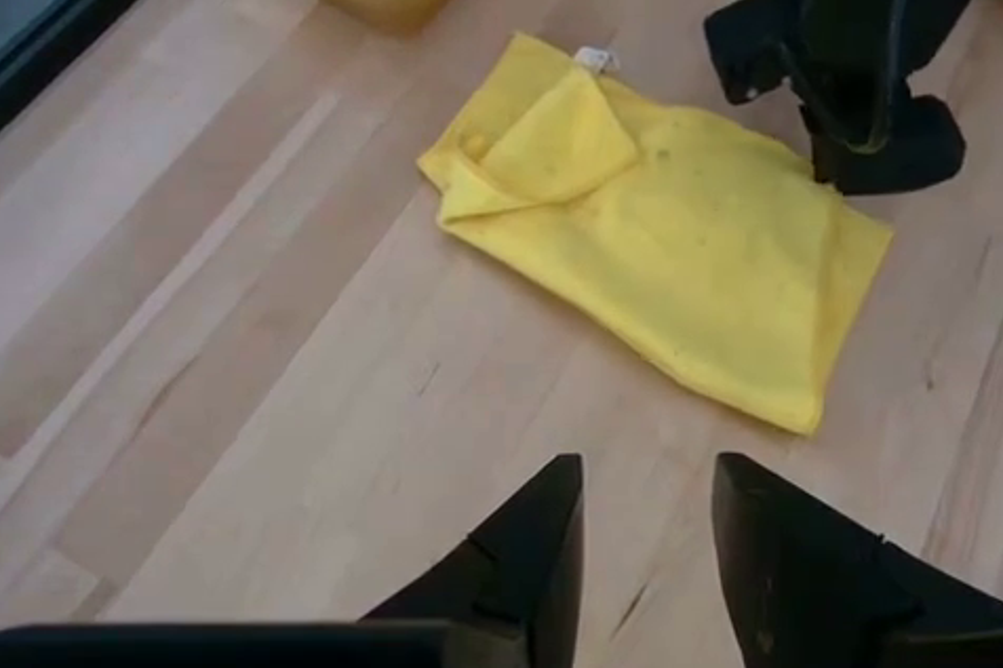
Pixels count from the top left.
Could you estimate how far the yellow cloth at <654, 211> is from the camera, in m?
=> About 0.446 m from the camera.
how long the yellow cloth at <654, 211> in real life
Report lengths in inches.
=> Best guess, 11.5 in.
